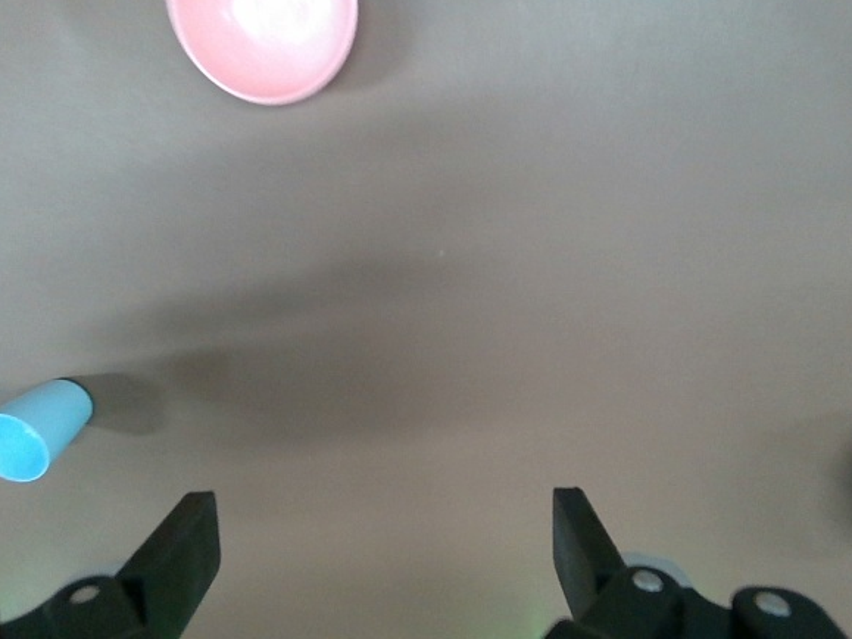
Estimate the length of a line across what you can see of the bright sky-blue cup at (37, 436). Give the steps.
Physical size ≈ 7.3 cm
Endpoints: (17, 397), (51, 462)
Size in the image = √((51 - 17)² + (462 - 397)²) = 73 px
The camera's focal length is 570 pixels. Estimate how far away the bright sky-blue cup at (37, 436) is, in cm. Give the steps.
Distance = focal length · physical size / size in the image = 570 · 7.3 / 73 = 57.0 cm
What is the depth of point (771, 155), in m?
0.44
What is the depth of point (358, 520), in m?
0.63
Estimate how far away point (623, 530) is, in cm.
59.4
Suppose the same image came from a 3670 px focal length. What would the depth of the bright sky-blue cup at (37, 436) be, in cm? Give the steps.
Distance = focal length · physical size / size in the image = 3670 · 7.3 / 73 = 367.0 cm
